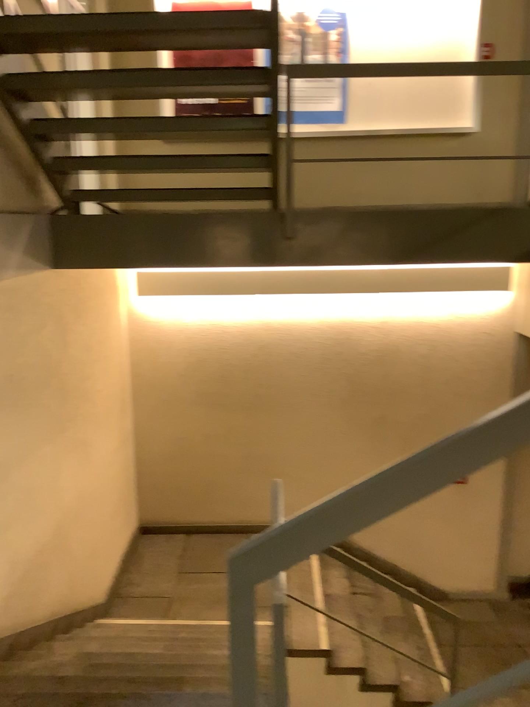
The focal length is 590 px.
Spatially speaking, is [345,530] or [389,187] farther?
[389,187]

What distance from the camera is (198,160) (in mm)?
3512

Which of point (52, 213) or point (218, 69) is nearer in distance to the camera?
point (218, 69)

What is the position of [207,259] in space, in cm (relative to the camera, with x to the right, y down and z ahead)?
(-38, -58, 396)

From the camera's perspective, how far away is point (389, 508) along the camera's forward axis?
112 centimetres

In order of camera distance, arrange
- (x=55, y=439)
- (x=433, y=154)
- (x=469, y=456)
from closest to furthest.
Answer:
(x=469, y=456) → (x=433, y=154) → (x=55, y=439)

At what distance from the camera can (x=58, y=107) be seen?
3.11m

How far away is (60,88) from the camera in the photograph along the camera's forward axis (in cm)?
294

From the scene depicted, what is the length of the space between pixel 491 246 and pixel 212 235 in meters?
1.81

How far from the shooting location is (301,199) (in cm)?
383

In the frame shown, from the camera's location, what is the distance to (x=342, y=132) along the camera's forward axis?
12.1 feet

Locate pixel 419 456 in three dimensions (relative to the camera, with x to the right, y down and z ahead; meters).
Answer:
(0.29, 0.21, 1.10)

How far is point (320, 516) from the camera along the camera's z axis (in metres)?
1.14

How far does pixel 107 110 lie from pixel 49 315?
1.42 meters

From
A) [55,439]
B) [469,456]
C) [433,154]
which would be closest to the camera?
[469,456]

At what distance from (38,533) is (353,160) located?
3.11 meters

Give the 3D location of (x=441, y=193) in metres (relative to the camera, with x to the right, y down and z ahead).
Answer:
(1.15, -0.99, 3.80)

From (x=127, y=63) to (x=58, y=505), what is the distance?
280 centimetres

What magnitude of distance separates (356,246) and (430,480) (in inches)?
118

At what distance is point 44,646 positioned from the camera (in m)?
3.43

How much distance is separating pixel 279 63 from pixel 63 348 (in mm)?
2345

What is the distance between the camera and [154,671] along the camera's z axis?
2828 millimetres

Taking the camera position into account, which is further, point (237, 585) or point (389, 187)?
point (389, 187)
